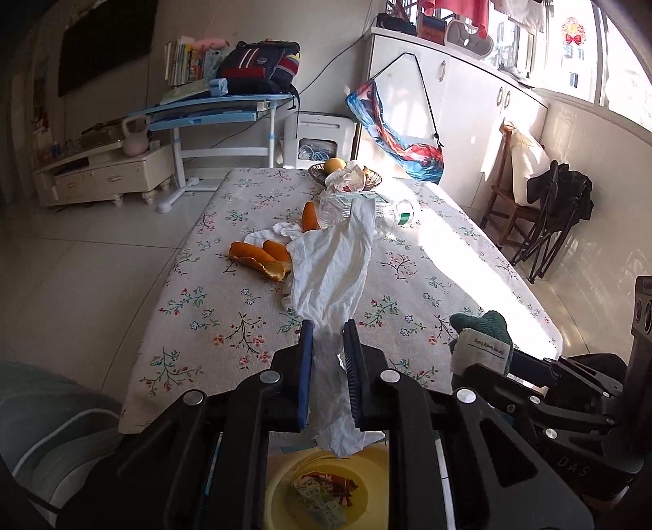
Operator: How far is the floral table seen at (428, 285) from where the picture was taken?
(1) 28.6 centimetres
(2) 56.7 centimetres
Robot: (1) 28.6 centimetres
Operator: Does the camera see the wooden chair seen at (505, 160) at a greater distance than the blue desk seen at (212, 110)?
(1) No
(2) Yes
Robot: (2) Yes
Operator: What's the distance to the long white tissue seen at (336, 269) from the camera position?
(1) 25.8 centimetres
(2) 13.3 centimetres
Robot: (2) 13.3 centimetres
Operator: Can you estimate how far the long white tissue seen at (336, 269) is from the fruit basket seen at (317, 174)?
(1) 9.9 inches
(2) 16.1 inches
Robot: (2) 16.1 inches
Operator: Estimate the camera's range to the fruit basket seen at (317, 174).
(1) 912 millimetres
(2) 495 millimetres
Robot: (2) 495 millimetres
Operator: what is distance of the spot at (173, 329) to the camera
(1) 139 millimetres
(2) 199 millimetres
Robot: (2) 199 millimetres
